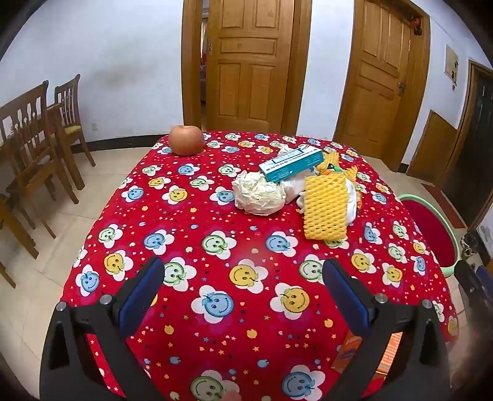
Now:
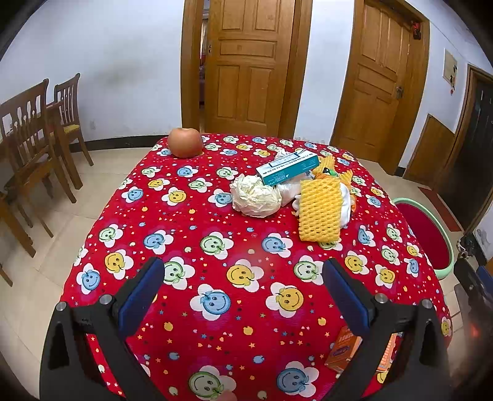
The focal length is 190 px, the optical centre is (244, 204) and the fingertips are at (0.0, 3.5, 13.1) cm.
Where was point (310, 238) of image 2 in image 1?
[315, 237]
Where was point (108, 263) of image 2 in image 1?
[107, 265]
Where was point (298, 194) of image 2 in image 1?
[302, 191]
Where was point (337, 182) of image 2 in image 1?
[343, 178]
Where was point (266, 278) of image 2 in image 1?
[271, 278]
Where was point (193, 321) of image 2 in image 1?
[194, 324]
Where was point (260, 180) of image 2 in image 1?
[263, 177]
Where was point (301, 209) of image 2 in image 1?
[306, 206]
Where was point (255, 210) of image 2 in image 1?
[258, 208]
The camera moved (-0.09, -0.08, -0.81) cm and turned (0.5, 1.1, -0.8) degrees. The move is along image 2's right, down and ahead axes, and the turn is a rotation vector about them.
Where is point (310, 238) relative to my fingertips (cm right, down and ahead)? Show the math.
Same point in image 1: (315, 237)
Lens distortion: small
Without the rotation = (315, 237) rotated by (-0.5, -1.1, 0.8) degrees = (311, 239)
Disparity in x = 311 − 310 = 1 px, too small to triangulate
Estimated depth ≈ 21.8 cm
Right of the camera ≈ 8.0 cm
Down from the camera ≈ 4.2 cm
From the fingertips = (right, down, depth) − fingertips = (8.0, 4.2, 21.8) − (0.0, 3.5, 13.1) = (8.0, 0.7, 8.7) cm
Between the fingers? no
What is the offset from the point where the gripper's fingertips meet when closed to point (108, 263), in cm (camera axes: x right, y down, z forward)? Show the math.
Same point in image 1: (107, 265)
Lens distortion: too large to triangulate
Estimated depth ≈ 17.2 cm
Right of the camera ≈ -15.9 cm
Down from the camera ≈ 7.0 cm
From the fingertips = (right, down, depth) − fingertips = (-15.9, 7.0, 17.2) − (0.0, 3.5, 13.1) = (-15.9, 3.5, 4.1) cm
Between the fingers? no
